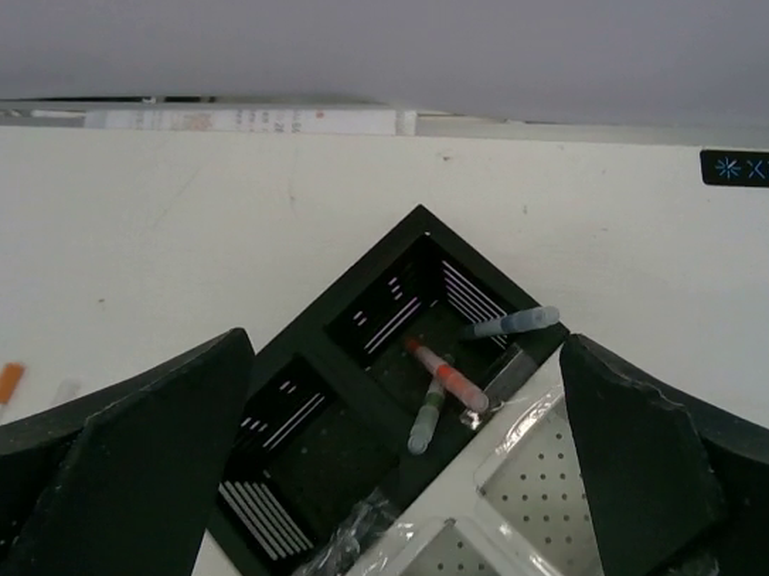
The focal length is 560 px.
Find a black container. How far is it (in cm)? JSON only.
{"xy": [337, 389], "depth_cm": 27.1}
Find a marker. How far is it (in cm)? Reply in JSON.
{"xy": [536, 319], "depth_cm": 24.6}
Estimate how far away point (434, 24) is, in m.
0.423
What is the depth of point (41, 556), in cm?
7.1
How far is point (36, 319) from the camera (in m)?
0.445
